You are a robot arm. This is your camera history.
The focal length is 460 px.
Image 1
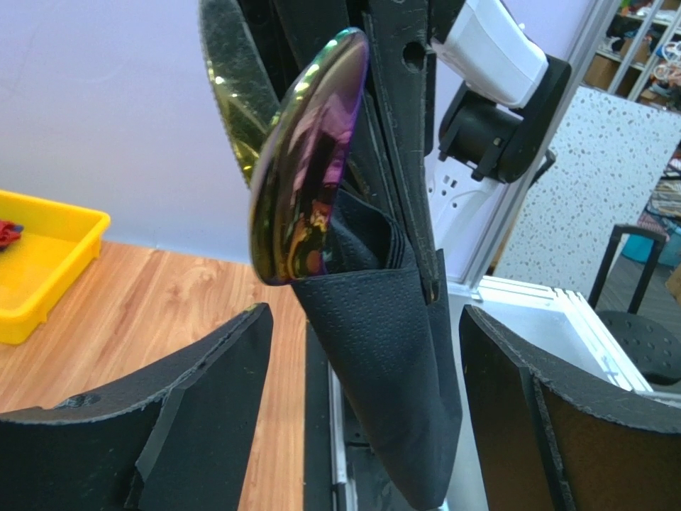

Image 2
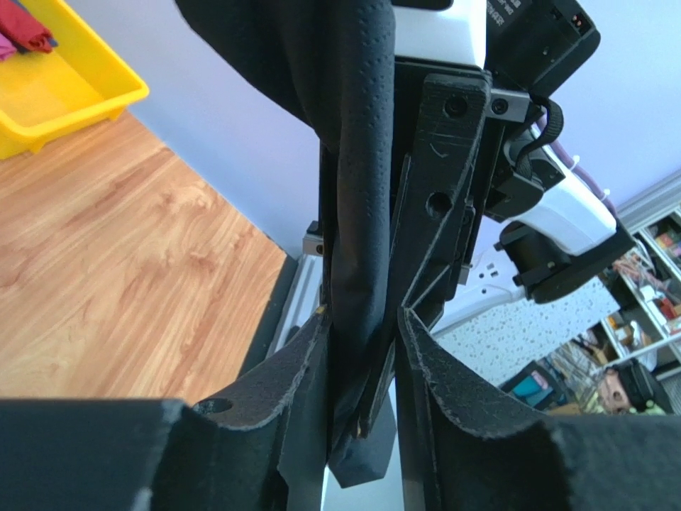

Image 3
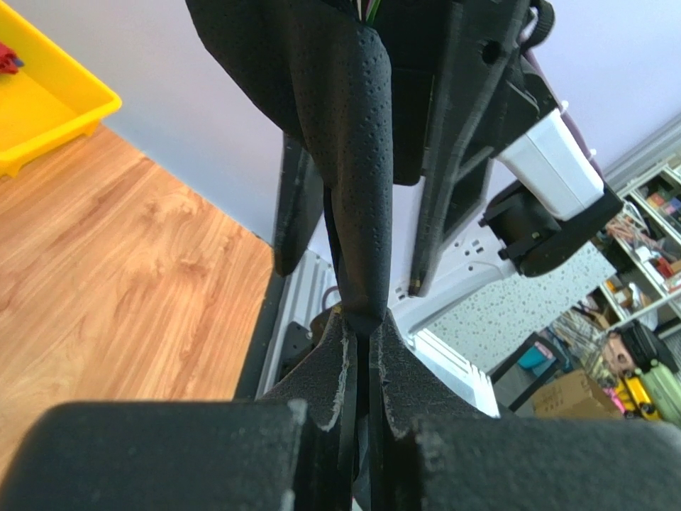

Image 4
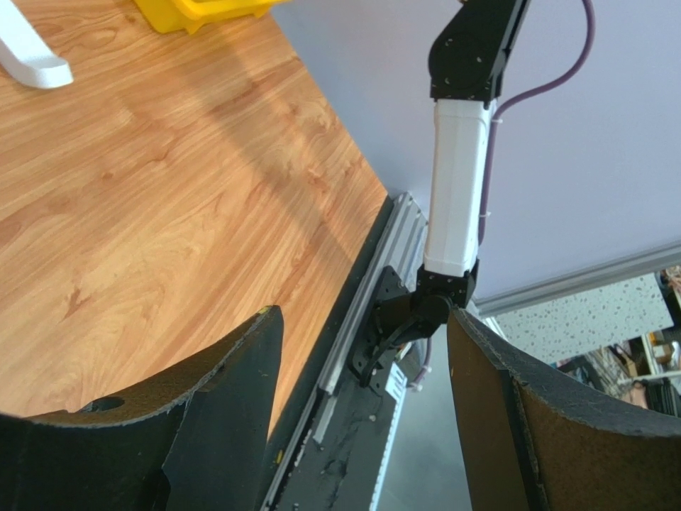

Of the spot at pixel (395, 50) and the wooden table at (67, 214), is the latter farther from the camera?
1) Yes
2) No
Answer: 2
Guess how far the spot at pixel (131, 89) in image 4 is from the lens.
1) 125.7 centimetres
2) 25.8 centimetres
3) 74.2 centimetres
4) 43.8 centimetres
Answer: 4
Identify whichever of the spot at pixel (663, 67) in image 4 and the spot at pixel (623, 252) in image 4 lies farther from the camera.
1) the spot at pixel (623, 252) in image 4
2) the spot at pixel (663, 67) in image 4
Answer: 1
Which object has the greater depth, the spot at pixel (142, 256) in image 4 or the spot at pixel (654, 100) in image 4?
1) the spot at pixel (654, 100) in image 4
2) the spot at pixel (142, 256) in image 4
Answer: 1
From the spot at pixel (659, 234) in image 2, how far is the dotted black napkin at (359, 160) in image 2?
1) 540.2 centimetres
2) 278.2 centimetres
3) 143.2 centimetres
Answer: 1
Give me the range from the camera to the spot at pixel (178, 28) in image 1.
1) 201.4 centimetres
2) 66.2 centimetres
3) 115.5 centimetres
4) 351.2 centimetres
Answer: 2
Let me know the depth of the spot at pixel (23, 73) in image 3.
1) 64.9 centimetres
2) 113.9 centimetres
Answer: 1
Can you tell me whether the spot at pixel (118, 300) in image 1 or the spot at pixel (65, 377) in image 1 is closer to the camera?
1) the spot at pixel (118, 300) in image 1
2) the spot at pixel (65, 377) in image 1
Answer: 2
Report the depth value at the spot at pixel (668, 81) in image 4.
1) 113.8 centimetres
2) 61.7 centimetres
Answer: 2
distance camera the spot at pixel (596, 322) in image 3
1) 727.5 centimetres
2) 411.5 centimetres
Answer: 2
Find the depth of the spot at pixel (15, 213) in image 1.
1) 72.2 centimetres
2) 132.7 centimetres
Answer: 1
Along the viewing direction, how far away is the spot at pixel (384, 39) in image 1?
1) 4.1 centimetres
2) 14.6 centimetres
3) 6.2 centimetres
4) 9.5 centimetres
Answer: 2
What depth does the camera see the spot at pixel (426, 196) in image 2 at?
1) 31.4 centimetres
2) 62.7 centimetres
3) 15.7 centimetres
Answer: 3
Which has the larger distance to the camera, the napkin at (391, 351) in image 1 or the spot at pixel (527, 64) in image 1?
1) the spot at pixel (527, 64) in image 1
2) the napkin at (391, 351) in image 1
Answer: 1
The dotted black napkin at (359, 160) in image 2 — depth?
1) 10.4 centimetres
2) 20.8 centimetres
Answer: 1
